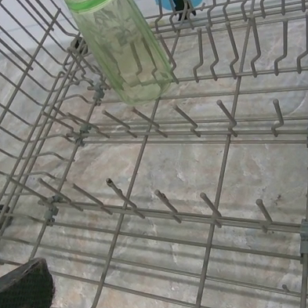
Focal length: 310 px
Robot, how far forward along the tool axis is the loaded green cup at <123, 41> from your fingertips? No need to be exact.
11 inches from the fingertips.
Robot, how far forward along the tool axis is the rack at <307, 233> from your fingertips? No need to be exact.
5 inches from the fingertips.
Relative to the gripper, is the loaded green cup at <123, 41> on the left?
yep
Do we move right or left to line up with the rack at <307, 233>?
Right!
